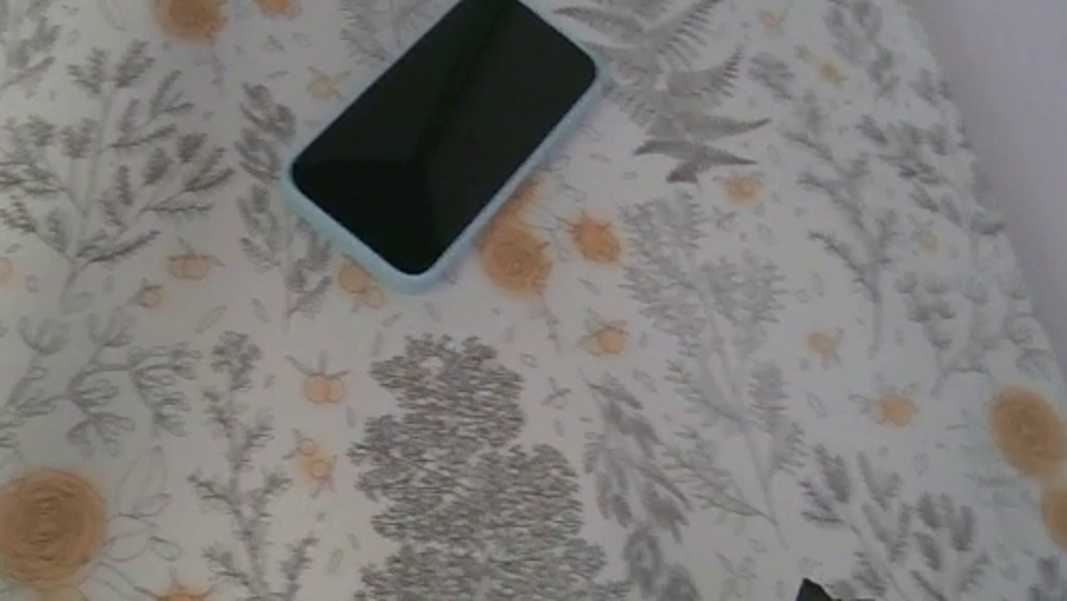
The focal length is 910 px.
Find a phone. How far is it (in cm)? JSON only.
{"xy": [443, 131], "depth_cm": 37.4}
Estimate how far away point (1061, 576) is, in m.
0.373
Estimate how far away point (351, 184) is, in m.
0.356
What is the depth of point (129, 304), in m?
0.333
